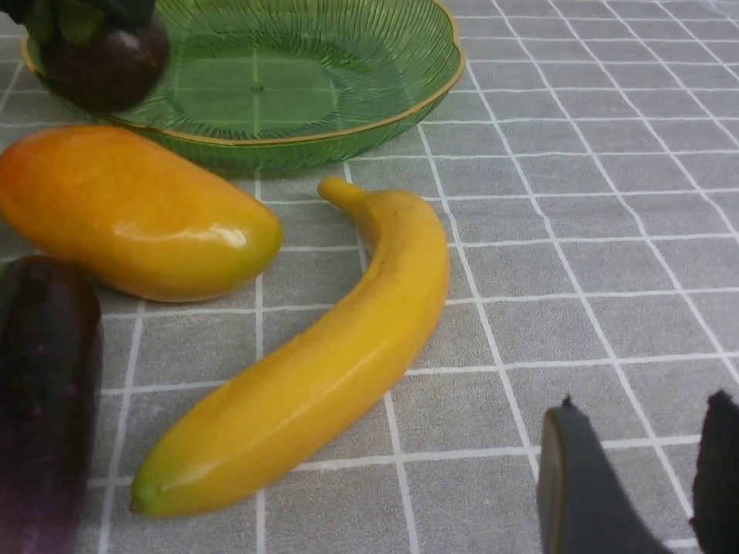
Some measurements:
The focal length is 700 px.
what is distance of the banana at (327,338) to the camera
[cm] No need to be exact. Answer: About 23 cm.
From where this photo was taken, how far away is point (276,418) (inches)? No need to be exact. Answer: It's roughly 8 in from the lens.
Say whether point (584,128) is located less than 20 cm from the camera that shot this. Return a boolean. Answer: False
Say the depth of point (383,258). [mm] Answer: Approximately 263 mm.
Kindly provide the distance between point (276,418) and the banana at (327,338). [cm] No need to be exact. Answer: Somewhere around 3 cm.
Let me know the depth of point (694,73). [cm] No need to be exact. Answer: It's roughly 49 cm from the lens.
